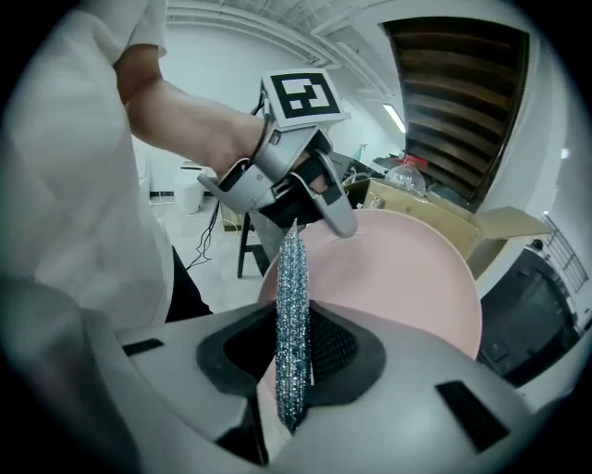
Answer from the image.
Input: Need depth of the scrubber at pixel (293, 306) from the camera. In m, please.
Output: 0.091
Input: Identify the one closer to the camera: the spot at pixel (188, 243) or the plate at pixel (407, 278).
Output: plate at pixel (407, 278)
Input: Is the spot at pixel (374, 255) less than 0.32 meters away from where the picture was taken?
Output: Yes.
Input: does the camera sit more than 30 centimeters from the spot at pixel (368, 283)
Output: No.
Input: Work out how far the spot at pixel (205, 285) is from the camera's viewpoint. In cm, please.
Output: 102.5
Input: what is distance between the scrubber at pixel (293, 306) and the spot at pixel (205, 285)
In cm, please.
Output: 126.8
